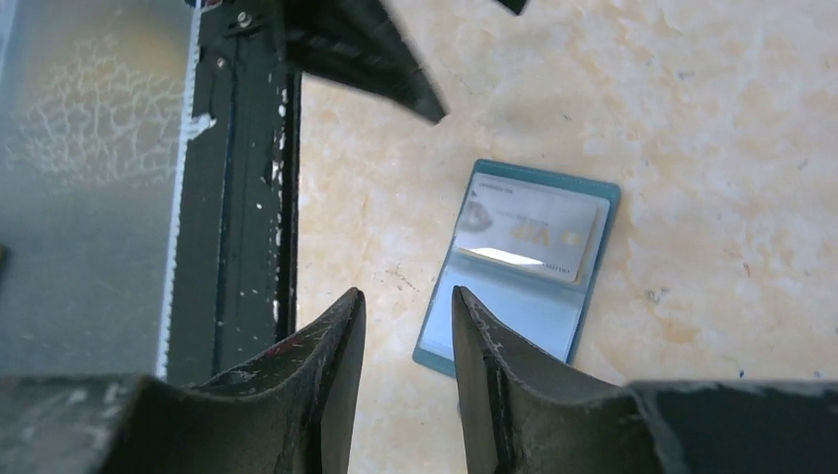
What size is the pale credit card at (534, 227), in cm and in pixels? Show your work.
Real span ~ 8.8 cm
Opposite edges: (464, 206), (587, 243)
Span in the image = sqrt((587 - 464)**2 + (243 - 206)**2) = 128 px
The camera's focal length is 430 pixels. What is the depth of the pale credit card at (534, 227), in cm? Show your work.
Depth = focal length * real span / span in the image = 430 * 8.8 / 128 = 29.6 cm
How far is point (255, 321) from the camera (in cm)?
36.5
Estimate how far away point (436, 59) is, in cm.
36.2
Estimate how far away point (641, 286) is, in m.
0.273
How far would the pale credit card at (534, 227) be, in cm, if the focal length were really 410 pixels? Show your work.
Depth = focal length * real span / span in the image = 410 * 8.8 / 128 = 28.2 cm
